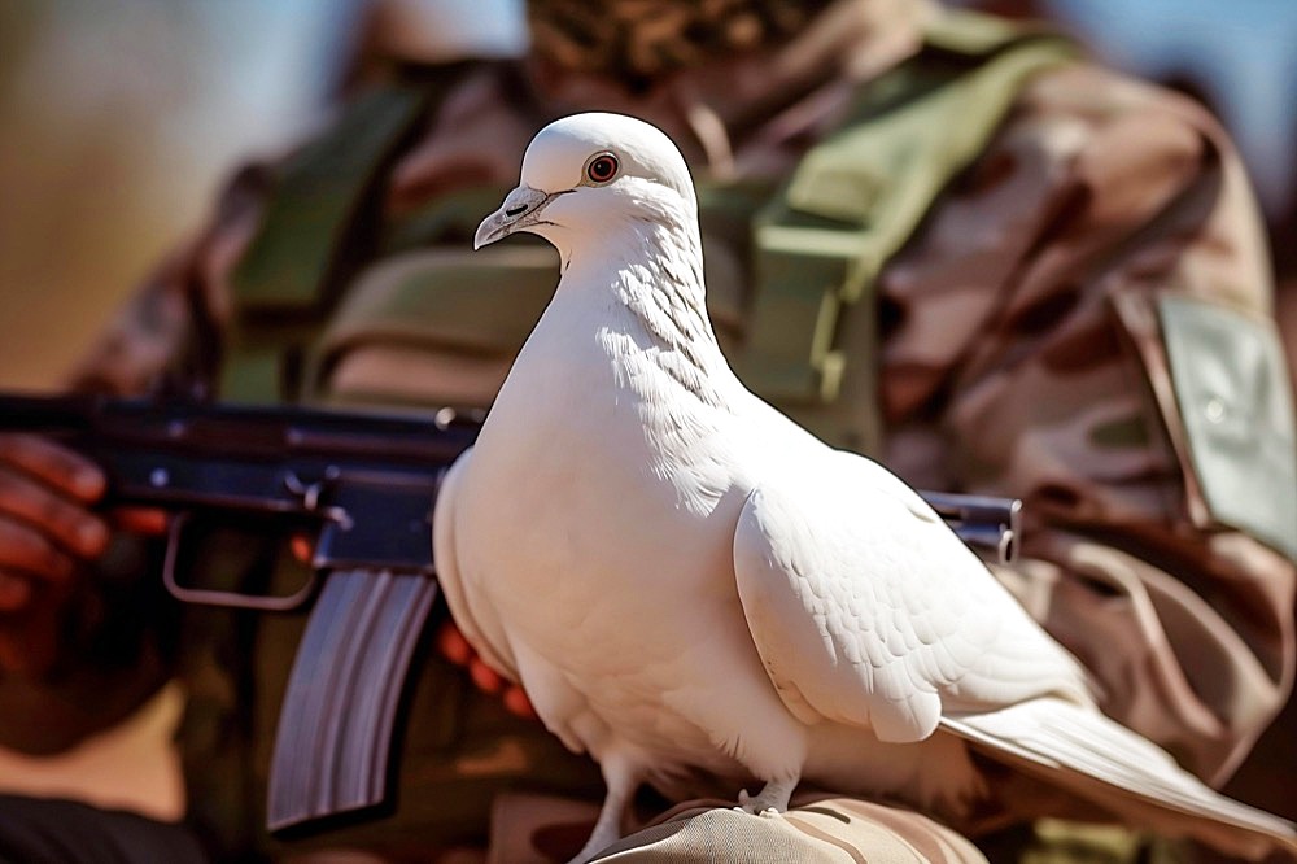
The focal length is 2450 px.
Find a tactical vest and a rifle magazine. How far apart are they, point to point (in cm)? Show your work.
Tactical vest: at (493, 299), depth ≈ 162.4 cm
Rifle magazine: at (346, 697), depth ≈ 141.6 cm
Difference across the image ≈ 25.2 cm
Depth difference = 162.4 - 141.6 = 20.8 cm
Total distance = √(difference across the image² + depth difference²) = √(25.2² + 20.8²) = 32.7 cm
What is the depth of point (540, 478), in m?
1.166
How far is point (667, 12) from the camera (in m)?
1.737
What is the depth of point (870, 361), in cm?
157.7
